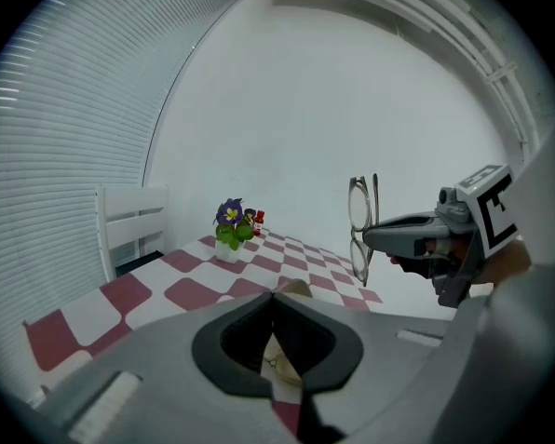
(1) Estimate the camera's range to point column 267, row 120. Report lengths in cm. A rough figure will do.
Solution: 63 centimeters from the camera.
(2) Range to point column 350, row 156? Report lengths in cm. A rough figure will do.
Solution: It's 62 centimeters away.
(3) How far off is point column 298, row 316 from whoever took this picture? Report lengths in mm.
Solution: The camera is 74 millimeters from point column 298, row 316.
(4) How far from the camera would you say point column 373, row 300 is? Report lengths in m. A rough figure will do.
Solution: It's about 0.35 meters away.
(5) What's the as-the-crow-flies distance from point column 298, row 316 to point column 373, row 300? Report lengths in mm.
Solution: approx 433 millimeters
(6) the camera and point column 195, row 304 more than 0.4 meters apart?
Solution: No.
